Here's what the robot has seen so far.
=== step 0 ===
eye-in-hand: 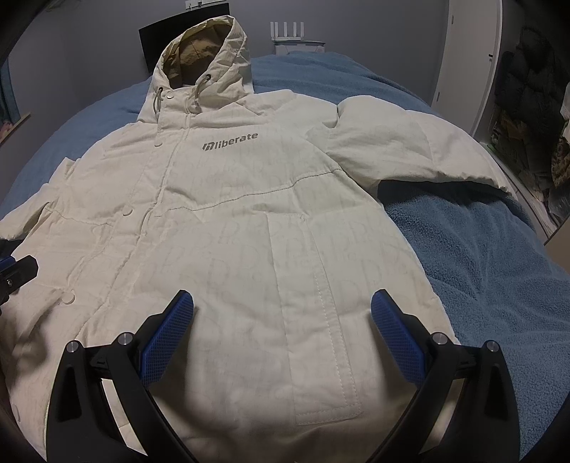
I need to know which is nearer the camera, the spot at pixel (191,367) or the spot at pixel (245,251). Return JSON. {"answer": "spot at pixel (191,367)"}
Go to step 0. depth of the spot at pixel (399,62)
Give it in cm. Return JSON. {"answer_cm": 131.7}
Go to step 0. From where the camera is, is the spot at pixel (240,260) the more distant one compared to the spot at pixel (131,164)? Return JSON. {"answer": false}
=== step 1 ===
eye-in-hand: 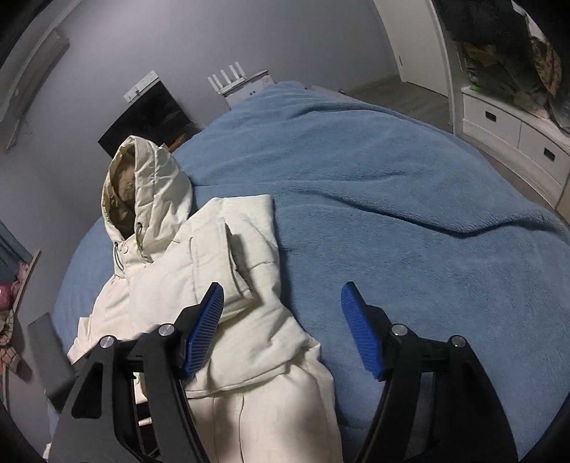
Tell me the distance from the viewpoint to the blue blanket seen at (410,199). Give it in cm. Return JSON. {"answer_cm": 21.5}
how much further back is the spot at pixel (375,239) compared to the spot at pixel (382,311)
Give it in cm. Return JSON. {"answer_cm": 13.0}
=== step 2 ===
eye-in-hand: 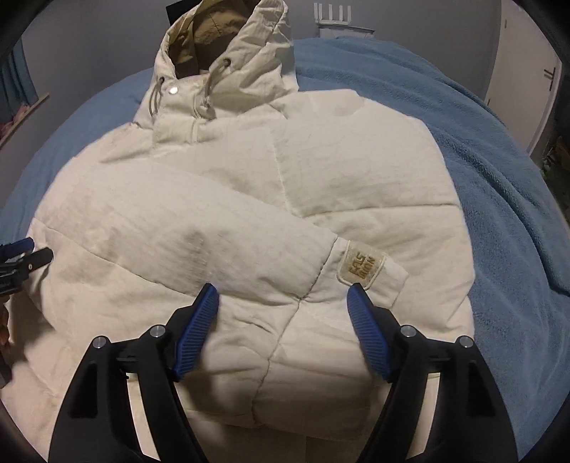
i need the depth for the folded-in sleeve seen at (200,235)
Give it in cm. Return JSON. {"answer_cm": 11.6}
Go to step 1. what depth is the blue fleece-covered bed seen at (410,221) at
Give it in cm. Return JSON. {"answer_cm": 21.1}
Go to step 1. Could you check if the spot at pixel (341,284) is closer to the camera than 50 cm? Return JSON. {"answer": true}
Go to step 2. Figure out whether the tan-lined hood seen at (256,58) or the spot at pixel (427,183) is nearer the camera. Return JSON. {"answer": "spot at pixel (427,183)"}
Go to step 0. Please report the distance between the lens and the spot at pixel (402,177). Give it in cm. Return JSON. {"answer_cm": 21.0}
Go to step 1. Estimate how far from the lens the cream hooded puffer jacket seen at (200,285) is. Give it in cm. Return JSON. {"answer_cm": 21.1}
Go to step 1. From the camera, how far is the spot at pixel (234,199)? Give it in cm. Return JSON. {"answer_cm": 33.7}
